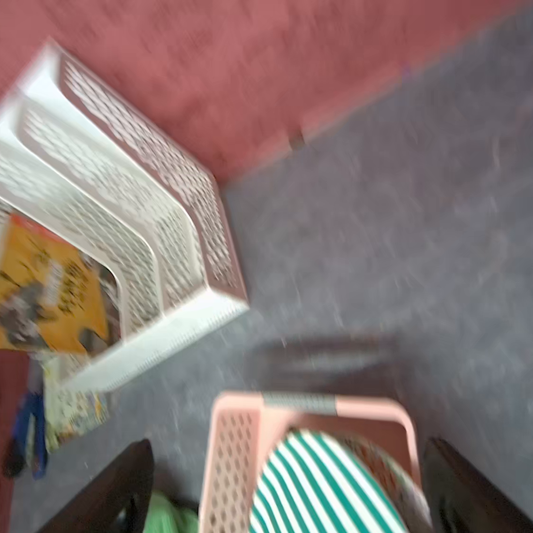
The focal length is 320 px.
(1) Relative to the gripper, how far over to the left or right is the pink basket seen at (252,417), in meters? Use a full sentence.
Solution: The side offset from the fingertips to the pink basket seen at (252,417) works out to 0.041 meters left.
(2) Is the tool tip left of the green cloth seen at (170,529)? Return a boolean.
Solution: False
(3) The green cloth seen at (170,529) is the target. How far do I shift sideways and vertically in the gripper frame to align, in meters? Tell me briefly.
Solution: It's 0.143 meters left and 0.354 meters down.
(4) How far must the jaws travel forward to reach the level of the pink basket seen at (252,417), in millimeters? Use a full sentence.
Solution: Counting only the direction the gripper points, the pink basket seen at (252,417) is ahead of the jaw tips by 226 millimeters.
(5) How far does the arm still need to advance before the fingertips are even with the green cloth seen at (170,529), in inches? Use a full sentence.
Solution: The forward distance from the fingertips along the tool axis to the green cloth seen at (170,529) is 6.4 inches.
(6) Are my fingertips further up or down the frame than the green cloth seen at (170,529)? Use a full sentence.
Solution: The fingertips are further up in the frame.
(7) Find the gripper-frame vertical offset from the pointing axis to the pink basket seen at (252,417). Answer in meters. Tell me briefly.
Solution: Shift 0.240 meters down.
